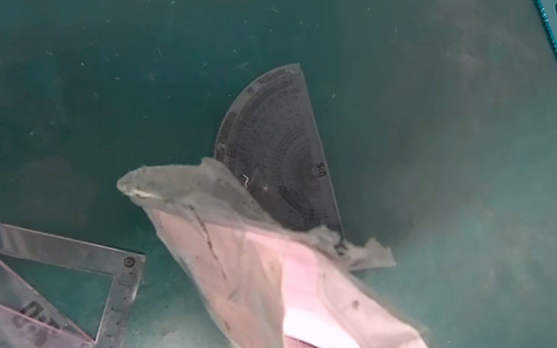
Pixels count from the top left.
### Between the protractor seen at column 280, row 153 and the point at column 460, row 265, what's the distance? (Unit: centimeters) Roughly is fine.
roughly 12cm

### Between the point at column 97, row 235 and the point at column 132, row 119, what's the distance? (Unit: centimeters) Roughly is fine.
roughly 5cm

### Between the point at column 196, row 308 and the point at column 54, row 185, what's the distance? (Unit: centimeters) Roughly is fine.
roughly 7cm

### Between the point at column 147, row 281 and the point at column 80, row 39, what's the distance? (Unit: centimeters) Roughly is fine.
roughly 10cm

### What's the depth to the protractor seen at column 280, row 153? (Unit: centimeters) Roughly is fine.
Somewhere near 19cm.

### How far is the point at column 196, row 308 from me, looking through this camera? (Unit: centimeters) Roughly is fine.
Approximately 17cm.

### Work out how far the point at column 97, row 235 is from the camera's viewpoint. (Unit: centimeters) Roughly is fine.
I'd estimate 16cm.

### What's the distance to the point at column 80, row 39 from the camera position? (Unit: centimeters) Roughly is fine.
16cm.

